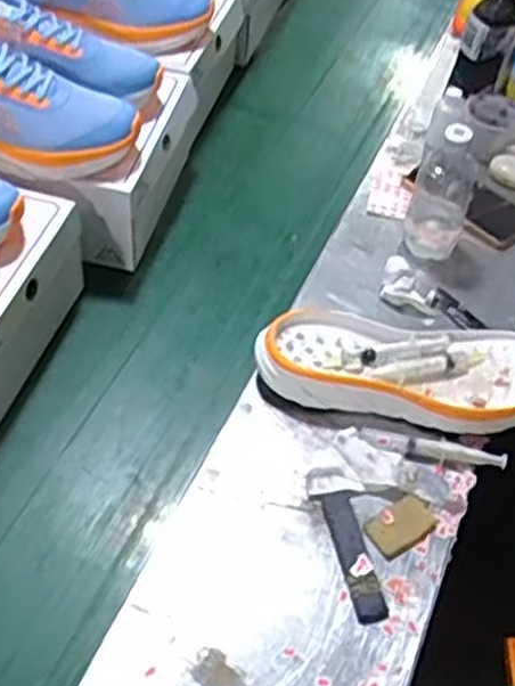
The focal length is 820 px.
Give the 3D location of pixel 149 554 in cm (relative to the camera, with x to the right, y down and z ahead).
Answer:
(-9.8, 19.2, 73.7)

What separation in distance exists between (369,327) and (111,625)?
399 mm

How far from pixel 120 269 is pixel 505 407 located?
471 millimetres

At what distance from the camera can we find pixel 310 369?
824 millimetres

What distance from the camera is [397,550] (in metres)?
0.736

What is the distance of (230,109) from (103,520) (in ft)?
2.509

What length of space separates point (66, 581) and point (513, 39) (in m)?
0.962

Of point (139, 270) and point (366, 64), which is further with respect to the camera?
point (366, 64)

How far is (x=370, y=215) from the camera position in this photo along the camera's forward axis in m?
1.087

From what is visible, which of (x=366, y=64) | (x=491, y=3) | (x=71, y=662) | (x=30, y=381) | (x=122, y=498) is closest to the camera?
(x=71, y=662)

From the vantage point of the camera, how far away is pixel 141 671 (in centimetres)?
64.8

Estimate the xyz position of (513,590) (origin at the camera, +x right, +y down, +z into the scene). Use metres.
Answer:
(0.398, 0.386, 1.287)

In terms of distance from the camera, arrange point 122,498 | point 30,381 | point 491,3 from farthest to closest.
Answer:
point 491,3, point 30,381, point 122,498

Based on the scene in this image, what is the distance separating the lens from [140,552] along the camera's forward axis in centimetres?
74.4

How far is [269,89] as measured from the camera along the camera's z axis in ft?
4.453

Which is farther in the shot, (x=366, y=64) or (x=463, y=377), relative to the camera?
(x=366, y=64)

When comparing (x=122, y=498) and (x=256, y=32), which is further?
(x=256, y=32)

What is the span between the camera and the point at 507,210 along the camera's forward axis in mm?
1071

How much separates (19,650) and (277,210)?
25.53 inches

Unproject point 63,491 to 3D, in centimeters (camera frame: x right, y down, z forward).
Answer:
(-18.8, 14.4, 78.0)

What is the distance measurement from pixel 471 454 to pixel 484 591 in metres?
0.599

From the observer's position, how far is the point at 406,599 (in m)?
0.709

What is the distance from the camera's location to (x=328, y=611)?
2.287 ft
